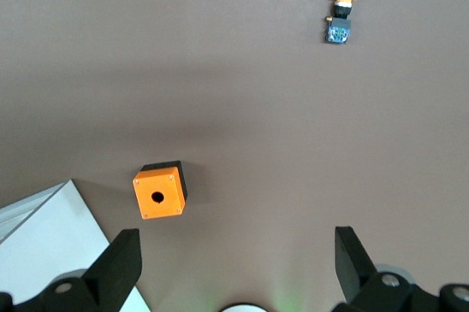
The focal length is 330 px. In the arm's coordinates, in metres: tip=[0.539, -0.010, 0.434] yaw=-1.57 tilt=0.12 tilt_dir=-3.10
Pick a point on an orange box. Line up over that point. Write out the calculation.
Orange box: at (159, 184)
Spot straight below the gripper: (249, 87)
Gap right in the picture ≈ -0.158 m
Gap up in the picture ≈ -0.158 m
Picture right, in the arm's axes = (cos(yaw), sin(yaw)) = (cos(-1.57), sin(-1.57)) = (0.001, -1.000)
Picture up, in the arm's axes = (-sin(yaw), cos(yaw)) = (1.000, 0.001)
Move = gap right * picture right + gap up * picture up = -0.158 * (0.001, -1.000) + (-0.158) * (1.000, 0.001) = (-0.158, 0.158) m
Goal = tip + move = (0.539, -0.010) + (-0.158, 0.158) = (0.381, 0.148) m
Length of the move = sqrt((-0.158)^2 + 0.158^2) = 0.223 m
Lined up already (within 0.02 m)? 0.223 >= 0.02, so no
